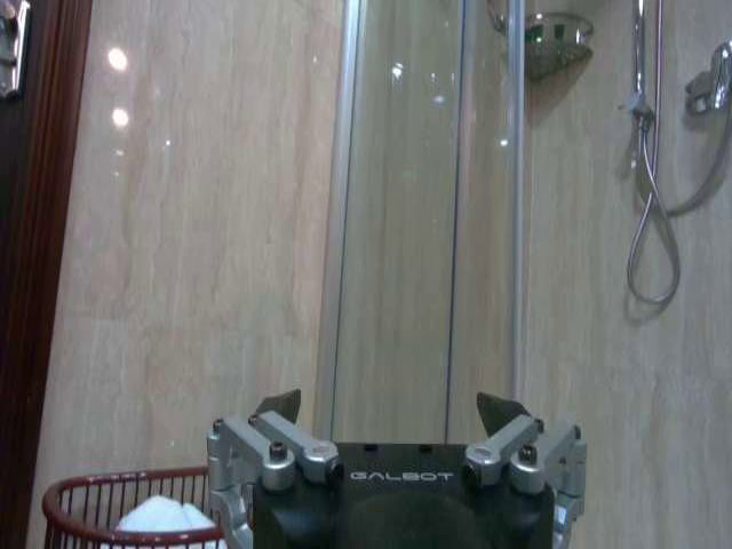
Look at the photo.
the point at (x=299, y=304) camera distance = 80.9 cm.
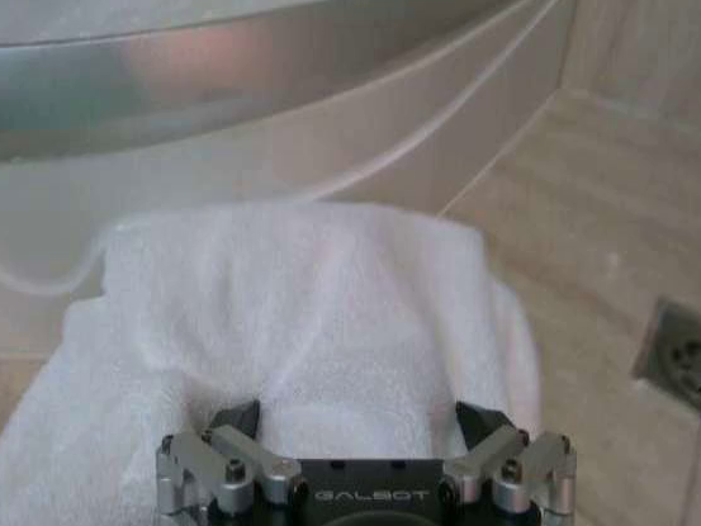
the point at (x=568, y=382) camera distance = 35.9 cm.
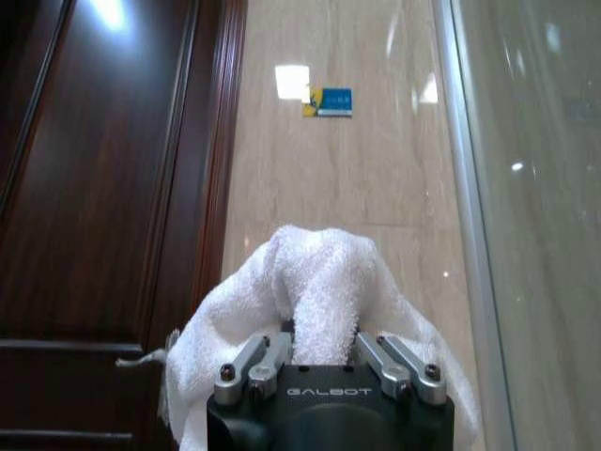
the point at (x=468, y=201) camera distance = 61.9 cm.
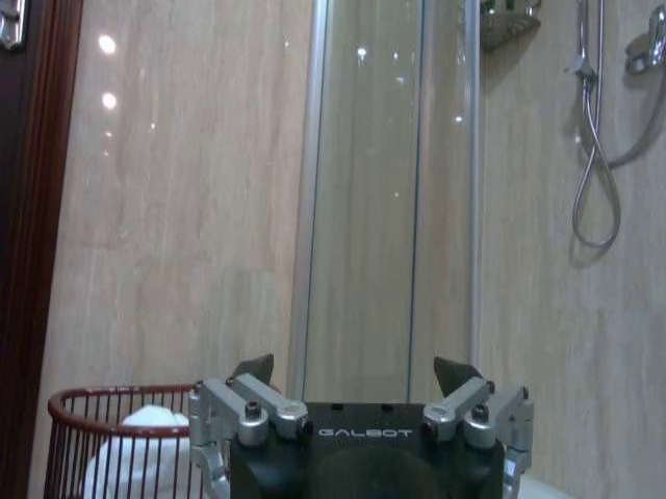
the point at (x=221, y=289) camera distance = 75.0 cm.
